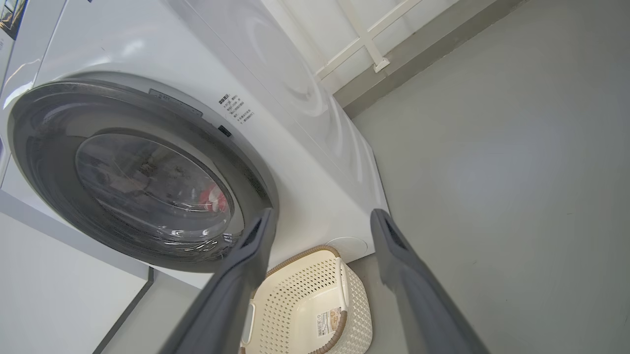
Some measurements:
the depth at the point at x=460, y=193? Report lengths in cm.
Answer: 58.5 cm
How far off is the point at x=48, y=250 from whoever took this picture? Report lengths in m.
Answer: 1.442 m
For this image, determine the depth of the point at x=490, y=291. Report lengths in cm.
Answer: 42.8 cm
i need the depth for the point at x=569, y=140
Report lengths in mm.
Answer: 484 mm
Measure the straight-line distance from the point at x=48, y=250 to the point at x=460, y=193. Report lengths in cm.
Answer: 221.7 cm
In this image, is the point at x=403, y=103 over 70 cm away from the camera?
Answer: yes
